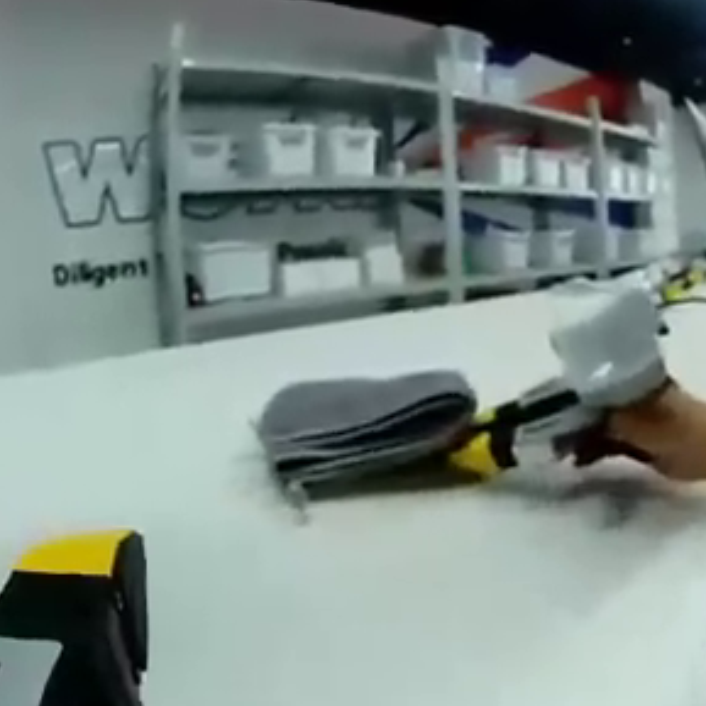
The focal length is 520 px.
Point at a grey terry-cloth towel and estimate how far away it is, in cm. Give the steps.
Pixel: (328, 431)
Opposite edges: (261, 439), (474, 411)
Size in pixels = sqrt((474 - 261)^2 + (439 - 411)^2) = 215 px
True size ≈ 17.4 cm
Depth = focal length * true size / size in pixels = 520 * 17.4 / 215 = 42.1 cm
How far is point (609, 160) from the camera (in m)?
4.048
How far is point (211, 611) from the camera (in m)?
0.238
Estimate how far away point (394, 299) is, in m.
3.346
